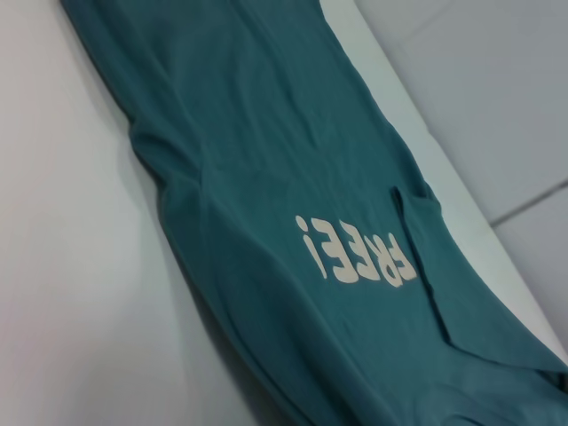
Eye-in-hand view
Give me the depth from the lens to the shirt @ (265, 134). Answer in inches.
16.0in
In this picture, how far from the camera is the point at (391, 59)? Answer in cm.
102.7cm
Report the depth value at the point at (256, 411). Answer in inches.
9.8in
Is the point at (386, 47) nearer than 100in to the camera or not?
Yes
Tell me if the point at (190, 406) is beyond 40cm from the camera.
No
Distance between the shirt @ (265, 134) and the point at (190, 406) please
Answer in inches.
9.2in
